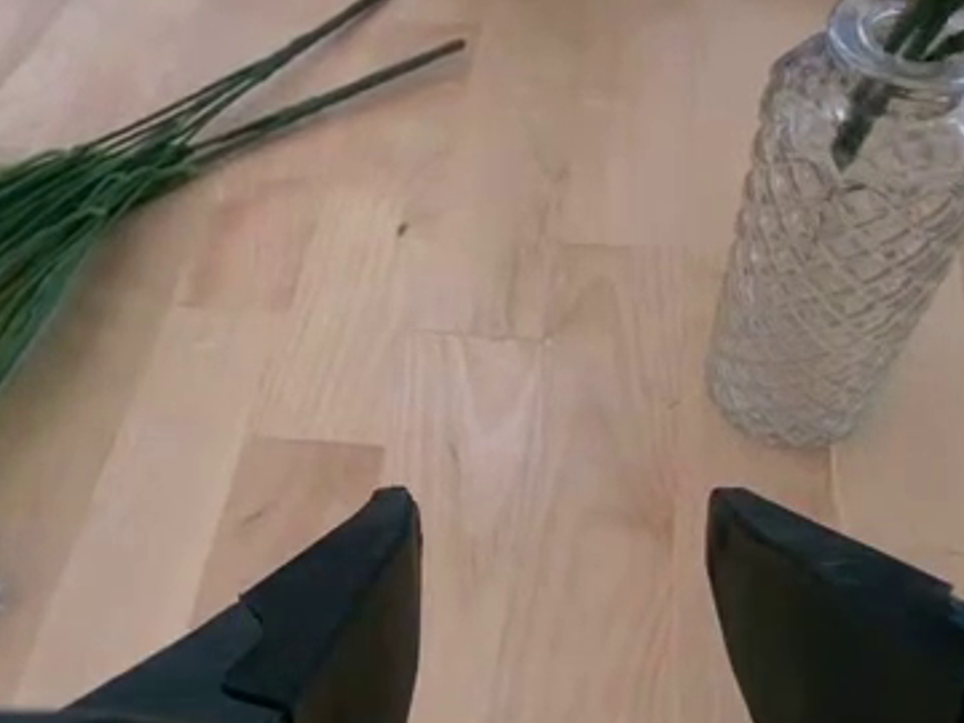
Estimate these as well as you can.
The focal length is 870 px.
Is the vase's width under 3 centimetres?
no
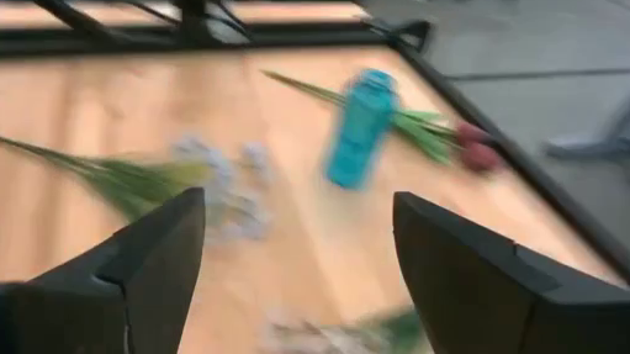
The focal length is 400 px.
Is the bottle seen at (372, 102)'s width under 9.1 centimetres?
yes
